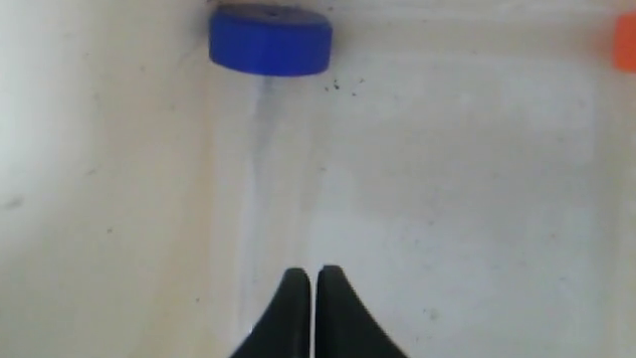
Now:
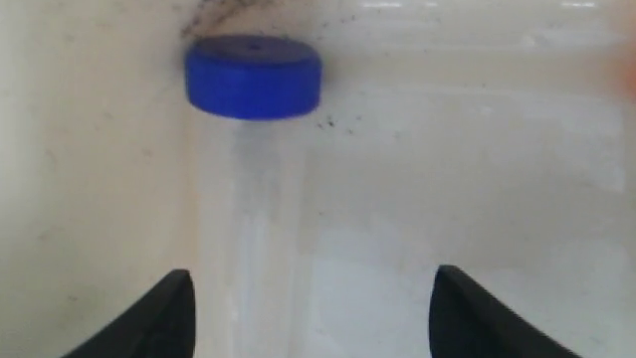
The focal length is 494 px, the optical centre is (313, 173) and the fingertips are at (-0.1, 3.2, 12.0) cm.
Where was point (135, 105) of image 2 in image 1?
[166, 60]
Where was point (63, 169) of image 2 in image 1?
[106, 113]
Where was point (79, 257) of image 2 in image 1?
[117, 196]
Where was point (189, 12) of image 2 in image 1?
out of view
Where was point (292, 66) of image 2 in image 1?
[307, 29]
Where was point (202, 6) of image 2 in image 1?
out of view
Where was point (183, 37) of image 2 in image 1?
[208, 2]
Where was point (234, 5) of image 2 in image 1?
out of view
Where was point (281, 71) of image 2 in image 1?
[297, 33]
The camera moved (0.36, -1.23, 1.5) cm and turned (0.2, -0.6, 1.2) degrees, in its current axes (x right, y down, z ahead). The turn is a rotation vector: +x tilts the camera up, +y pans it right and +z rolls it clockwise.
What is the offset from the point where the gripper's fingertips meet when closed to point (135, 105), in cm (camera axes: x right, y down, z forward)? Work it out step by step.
Same point in image 1: (166, 60)
Lens distortion: small
Without the rotation = (166, 60) rotated by (-0.2, 0.6, -1.2) degrees = (169, 65)
Shift in y = 65 - 105 = -40 px
Pixels from centre = 65 - 173 = -108 px
Depth = (focal length * move down - pixels from centre * move ahead) / shift = (494 * (-1.23) - (-108) * 1.5) / (-40) = (-607.62 - (-162)) / (-40) = -445.62 / (-40) = 11.1 cm
Right of the camera = (x - centre x) * depth / focal length = (135 - 313) * 11.1 / 494 = -4.0 cm
Down from the camera = (y - centre y) * depth / focal length = (105 - 173) * 11.1 / 494 = -1.5 cm
From the fingertips = (right, down, depth) - fingertips = (-4.0, -1.5, 11.1) - (-0.1, 3.2, 12.0) = (-3.9, -4.7, -0.9) cm
Would closing now pinch that exact spot? no
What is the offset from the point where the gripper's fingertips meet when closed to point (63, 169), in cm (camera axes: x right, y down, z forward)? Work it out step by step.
Same point in image 1: (106, 113)
Lens distortion: small
Without the rotation = (106, 113) rotated by (-0.2, 0.6, -1.2) degrees = (111, 119)
Shift in y = 119 - 169 = -50 px
Pixels from centre = 119 - 173 = -54 px
Depth = (focal length * move down - pixels from centre * move ahead) / shift = (494 * (-1.23) - (-54) * 1.5) / (-50) = (-607.62 - (-81)) / (-50) = -526.62 / (-50) = 10.5 cm
Right of the camera = (x - centre x) * depth / focal length = (63 - 313) * 10.5 / 494 = -5.3 cm
Down from the camera = (y - centre y) * depth / focal length = (169 - 173) * 10.5 / 494 = -0.1 cm
From the fingertips = (right, down, depth) - fingertips = (-5.3, -0.1, 10.5) - (-0.1, 3.2, 12.0) = (-5.2, -3.3, -1.5) cm
Would closing now pinch that exact spot? no
